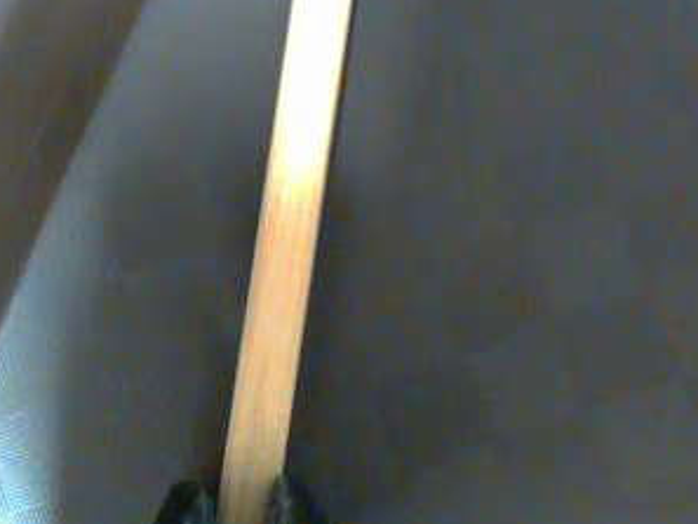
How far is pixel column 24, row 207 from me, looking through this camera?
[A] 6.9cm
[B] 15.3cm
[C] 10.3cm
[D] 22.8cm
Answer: C
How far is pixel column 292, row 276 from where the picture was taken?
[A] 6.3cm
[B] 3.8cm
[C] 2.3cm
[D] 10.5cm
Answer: D
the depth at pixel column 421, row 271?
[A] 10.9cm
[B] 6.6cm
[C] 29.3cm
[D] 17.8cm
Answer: A
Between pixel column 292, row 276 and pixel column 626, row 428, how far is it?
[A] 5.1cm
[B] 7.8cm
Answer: A
